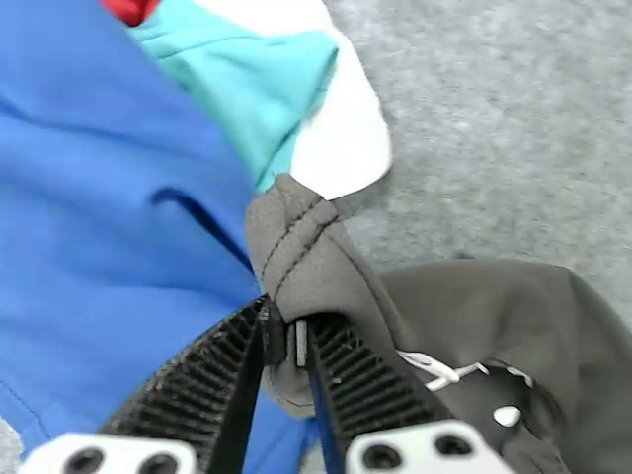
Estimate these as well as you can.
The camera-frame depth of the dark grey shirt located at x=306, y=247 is 12.1 centimeters.
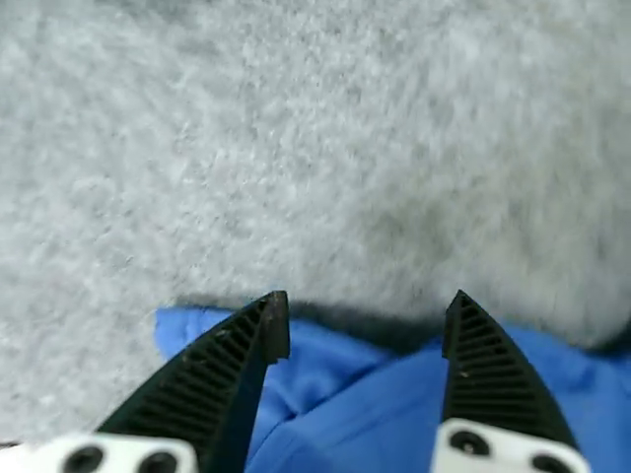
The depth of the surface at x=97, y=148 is 14.6 centimeters.
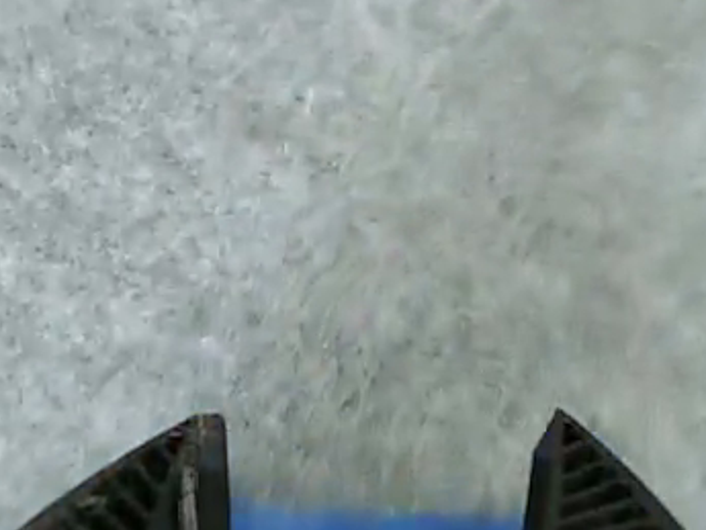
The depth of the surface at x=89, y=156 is 14.7 centimeters.
